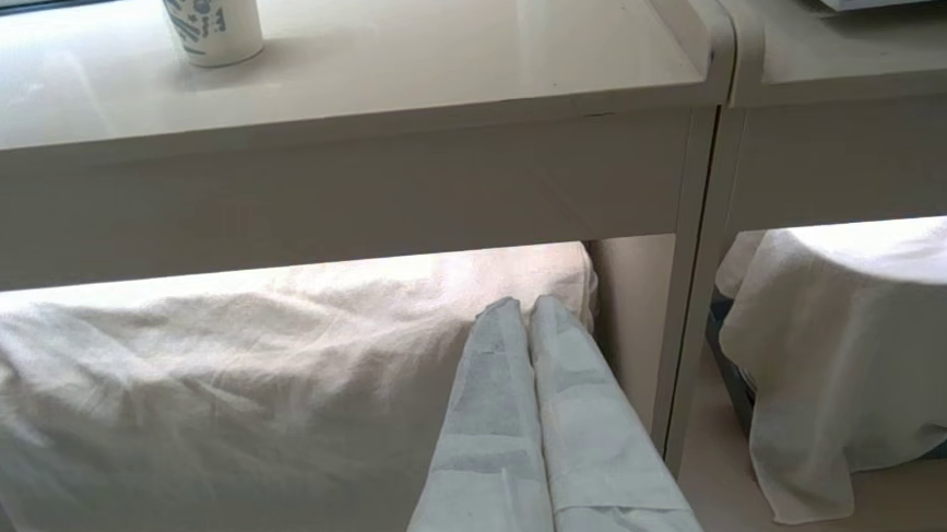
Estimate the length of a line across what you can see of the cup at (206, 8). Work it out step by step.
Actual size ~ 5.5 cm
Opposite edges: (170, 15), (255, 0)
Apparent size = sqrt((255 - 170)**2 + (15 - 0)**2) = 86 px
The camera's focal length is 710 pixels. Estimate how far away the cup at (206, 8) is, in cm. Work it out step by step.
Distance from the camera = focal length * actual size / apparent size = 710 * 5.5 / 86 = 45.4 cm
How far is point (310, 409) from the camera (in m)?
0.721
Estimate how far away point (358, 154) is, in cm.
42.1
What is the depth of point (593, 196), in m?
0.449
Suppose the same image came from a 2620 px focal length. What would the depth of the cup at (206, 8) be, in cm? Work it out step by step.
Distance from the camera = focal length * actual size / apparent size = 2620 * 5.5 / 86 = 167.6 cm
